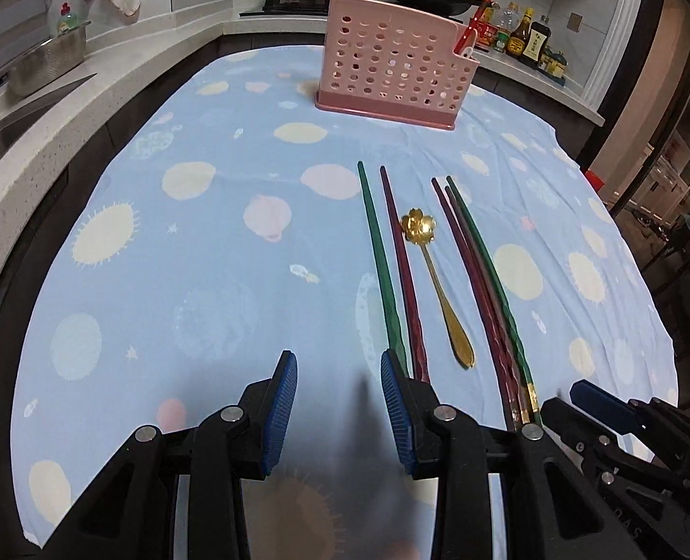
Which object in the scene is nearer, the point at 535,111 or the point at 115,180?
the point at 115,180

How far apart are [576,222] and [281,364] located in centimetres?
37.1

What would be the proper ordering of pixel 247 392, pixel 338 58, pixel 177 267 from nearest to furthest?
1. pixel 247 392
2. pixel 177 267
3. pixel 338 58

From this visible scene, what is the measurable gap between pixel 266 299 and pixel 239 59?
1.603ft

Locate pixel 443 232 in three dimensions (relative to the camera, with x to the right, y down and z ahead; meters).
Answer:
(0.078, -0.037, 0.223)

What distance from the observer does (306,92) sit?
0.34m

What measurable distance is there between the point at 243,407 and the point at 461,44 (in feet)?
1.41

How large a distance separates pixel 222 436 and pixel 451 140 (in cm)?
36.9

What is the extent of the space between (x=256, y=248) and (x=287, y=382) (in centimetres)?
10.9

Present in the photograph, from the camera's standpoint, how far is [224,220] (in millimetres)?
197

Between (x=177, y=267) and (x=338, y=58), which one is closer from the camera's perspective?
(x=177, y=267)

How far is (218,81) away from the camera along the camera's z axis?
0.33 metres

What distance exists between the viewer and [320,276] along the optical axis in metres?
0.18

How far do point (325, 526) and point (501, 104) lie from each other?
67.9cm

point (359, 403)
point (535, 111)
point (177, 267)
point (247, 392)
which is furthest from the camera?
point (535, 111)

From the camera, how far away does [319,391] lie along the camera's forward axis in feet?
0.47

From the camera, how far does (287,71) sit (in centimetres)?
37.7

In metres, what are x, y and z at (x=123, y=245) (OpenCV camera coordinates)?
(-0.162, -0.025, 0.174)

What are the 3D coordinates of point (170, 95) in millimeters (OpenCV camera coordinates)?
(-296, -316, 371)

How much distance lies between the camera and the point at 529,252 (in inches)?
9.07

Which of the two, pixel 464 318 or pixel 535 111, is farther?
pixel 535 111

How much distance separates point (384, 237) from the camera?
209 millimetres

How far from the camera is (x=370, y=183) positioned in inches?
9.48
